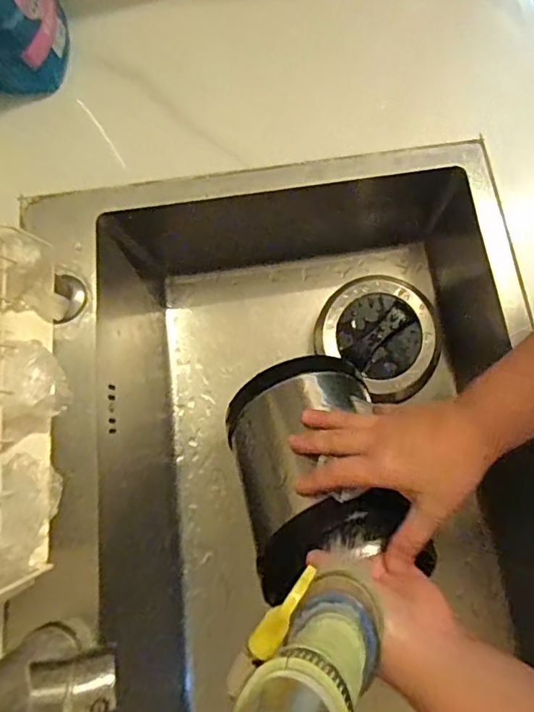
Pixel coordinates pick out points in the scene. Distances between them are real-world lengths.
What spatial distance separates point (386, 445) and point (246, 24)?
45.2 cm

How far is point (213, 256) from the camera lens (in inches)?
26.89

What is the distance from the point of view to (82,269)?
1.670 ft

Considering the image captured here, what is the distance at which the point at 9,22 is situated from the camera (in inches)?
17.48

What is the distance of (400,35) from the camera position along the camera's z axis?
1.743 feet

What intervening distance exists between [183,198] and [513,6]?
41.7cm

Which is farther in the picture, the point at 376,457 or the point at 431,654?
the point at 376,457

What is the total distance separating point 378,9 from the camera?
1.716ft

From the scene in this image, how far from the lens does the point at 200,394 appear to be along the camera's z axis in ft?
2.197

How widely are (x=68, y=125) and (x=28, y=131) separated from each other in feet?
0.124

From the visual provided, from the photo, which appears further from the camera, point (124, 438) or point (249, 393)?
point (124, 438)

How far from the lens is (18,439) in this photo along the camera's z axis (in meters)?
0.430

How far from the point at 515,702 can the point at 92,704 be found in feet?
0.814

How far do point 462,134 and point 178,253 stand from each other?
1.195ft

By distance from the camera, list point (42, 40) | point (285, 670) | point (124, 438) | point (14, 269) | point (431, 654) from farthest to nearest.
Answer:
point (124, 438), point (42, 40), point (14, 269), point (431, 654), point (285, 670)

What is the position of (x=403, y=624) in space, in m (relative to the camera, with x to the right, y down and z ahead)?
(0.086, 0.158, 0.366)

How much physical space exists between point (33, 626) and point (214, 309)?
340 mm

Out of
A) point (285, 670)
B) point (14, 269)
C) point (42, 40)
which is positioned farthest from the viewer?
point (42, 40)

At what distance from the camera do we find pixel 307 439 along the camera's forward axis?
472mm

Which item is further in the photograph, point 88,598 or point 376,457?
point 88,598

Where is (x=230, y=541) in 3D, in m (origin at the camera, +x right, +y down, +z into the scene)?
(-0.033, 0.189, 0.652)

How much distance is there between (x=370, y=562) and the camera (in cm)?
42.6

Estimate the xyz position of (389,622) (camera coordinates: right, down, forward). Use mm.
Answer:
(78, 157, 367)
